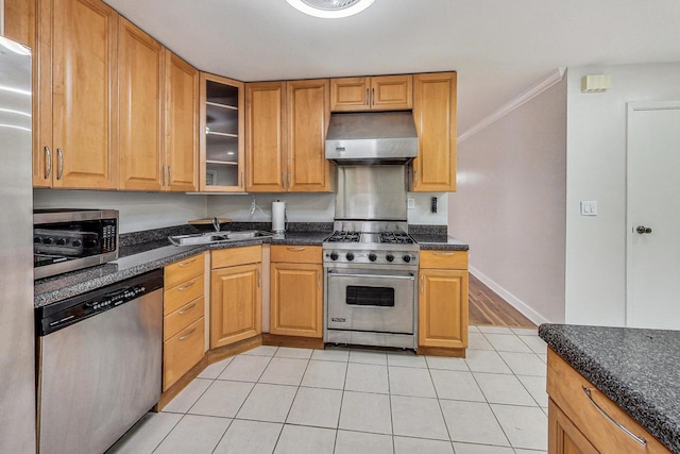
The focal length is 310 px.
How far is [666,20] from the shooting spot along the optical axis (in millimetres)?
1955

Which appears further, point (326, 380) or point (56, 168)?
point (326, 380)

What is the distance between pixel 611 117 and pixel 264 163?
3.01 meters

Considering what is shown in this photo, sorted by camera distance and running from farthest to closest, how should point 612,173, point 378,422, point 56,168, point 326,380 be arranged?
point 612,173 → point 326,380 → point 378,422 → point 56,168

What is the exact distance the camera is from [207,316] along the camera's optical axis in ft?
7.75

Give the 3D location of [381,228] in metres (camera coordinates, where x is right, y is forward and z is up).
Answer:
(0.42, 3.07, -0.01)

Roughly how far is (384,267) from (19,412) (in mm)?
2072

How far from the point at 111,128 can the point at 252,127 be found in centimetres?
127

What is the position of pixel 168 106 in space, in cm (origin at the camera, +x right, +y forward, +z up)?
(-124, 224, 87)

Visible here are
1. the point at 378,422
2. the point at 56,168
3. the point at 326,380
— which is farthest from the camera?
the point at 326,380

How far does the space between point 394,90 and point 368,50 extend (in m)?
0.53

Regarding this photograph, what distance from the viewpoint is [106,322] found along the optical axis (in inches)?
55.7

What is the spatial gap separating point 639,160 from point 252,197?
343 centimetres

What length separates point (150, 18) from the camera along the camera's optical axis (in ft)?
6.28

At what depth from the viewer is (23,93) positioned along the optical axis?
1.03m

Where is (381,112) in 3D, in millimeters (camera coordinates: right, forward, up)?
(380, 2803, 1038)

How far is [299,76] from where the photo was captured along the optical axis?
109 inches

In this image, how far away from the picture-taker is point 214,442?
62.6 inches

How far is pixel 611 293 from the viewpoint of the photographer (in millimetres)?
2607

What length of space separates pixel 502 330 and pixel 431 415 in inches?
61.2

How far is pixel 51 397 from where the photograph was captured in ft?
3.83

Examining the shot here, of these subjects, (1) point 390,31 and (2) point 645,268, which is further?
(2) point 645,268

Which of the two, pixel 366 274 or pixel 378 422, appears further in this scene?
pixel 366 274
